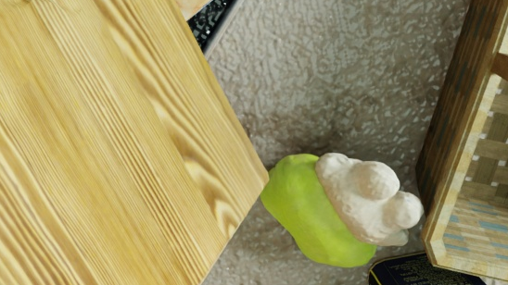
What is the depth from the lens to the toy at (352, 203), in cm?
55.0
